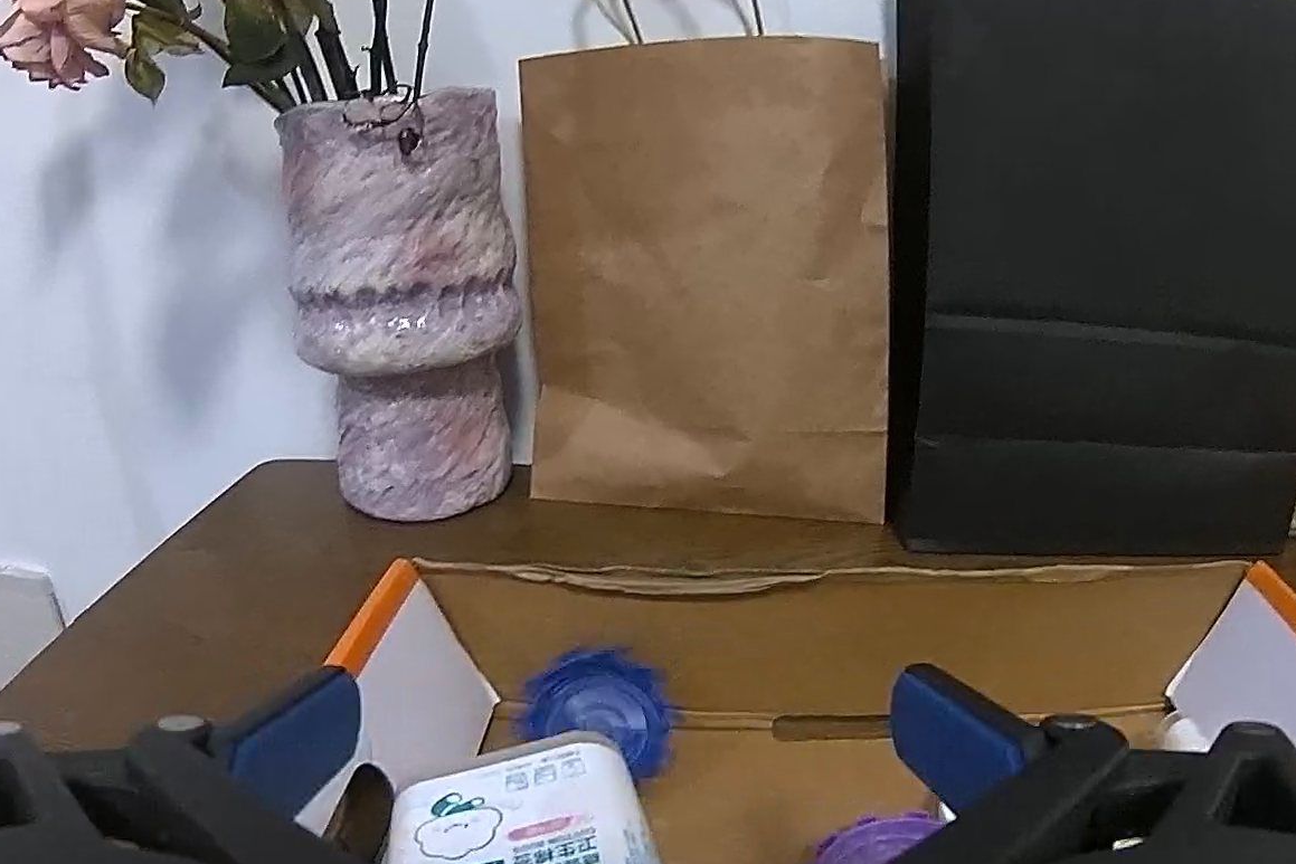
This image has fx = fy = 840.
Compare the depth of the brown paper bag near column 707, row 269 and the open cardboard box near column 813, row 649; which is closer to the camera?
open cardboard box
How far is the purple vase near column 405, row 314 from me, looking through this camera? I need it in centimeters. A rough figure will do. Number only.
42
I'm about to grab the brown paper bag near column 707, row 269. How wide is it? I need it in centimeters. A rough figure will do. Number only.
21
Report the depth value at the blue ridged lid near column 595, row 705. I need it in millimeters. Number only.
277
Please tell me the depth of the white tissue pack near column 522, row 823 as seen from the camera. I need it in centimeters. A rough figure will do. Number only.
18
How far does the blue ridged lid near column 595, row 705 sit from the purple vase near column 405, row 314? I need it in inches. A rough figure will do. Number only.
10
